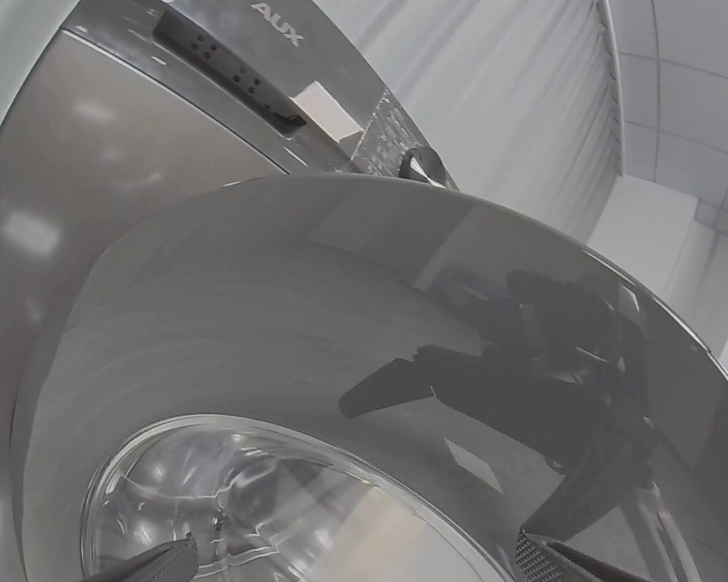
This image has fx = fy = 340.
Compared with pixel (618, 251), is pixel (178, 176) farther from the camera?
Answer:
Nope
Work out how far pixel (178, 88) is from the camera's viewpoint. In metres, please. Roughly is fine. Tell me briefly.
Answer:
That's 0.2 m.
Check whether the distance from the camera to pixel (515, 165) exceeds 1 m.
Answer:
Yep
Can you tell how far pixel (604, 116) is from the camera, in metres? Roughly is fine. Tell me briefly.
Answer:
Roughly 2.0 m.
